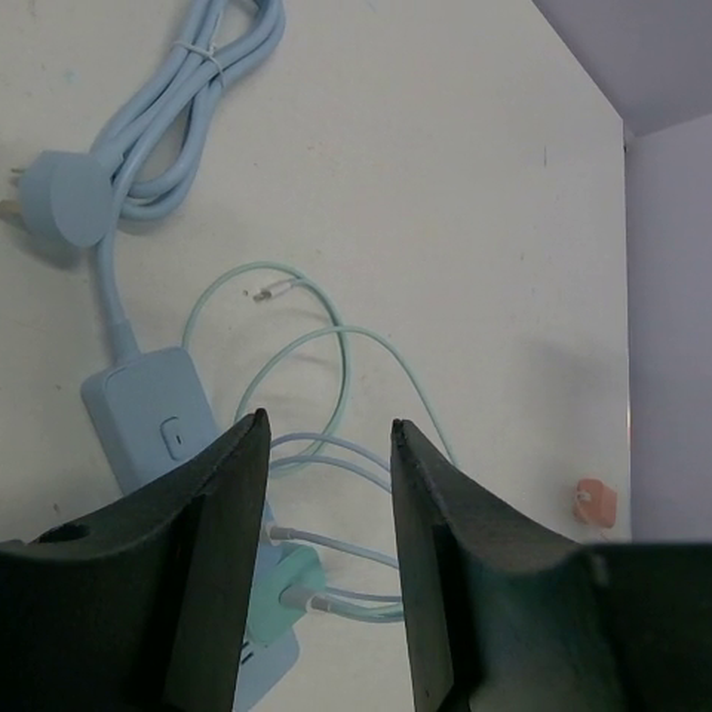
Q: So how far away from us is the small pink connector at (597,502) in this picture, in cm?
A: 59.4
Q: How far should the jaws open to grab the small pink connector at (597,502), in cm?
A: 4.5
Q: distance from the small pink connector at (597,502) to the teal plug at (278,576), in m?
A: 0.460
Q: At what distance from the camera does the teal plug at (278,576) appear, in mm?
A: 236
